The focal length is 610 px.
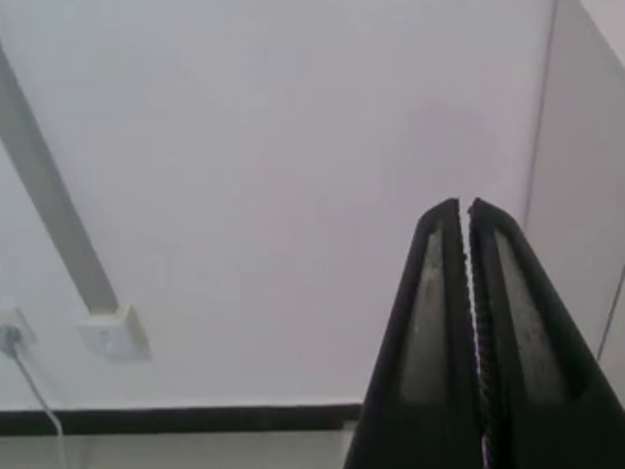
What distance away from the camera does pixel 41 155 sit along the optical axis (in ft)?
2.030

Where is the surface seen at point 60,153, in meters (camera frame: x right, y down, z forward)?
(-0.236, -0.077, 0.624)

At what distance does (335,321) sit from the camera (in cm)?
74.0

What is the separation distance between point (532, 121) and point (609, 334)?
9.55 inches

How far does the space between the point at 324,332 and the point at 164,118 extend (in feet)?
1.042

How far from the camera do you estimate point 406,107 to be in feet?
1.833

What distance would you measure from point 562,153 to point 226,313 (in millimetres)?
439

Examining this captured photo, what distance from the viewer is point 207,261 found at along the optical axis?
69.4 centimetres

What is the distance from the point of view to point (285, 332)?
29.83 inches

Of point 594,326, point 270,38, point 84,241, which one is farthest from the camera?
point 84,241

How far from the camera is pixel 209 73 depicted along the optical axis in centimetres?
55.8

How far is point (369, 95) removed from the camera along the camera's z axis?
556 millimetres

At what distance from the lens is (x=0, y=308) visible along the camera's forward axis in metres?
0.764

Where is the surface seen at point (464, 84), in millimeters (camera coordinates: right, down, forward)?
(137, -136, 538)

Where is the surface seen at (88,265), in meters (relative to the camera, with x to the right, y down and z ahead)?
(-0.238, 0.034, 0.701)

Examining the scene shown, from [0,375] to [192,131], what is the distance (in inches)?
18.40

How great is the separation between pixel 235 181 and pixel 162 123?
85 millimetres

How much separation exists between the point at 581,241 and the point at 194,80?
14.16 inches

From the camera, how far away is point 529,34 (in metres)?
0.503

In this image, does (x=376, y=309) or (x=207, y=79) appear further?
(x=376, y=309)

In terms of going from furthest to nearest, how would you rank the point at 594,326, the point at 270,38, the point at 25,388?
1. the point at 25,388
2. the point at 270,38
3. the point at 594,326

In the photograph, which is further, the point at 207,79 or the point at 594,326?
the point at 207,79

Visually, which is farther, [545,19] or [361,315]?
[361,315]
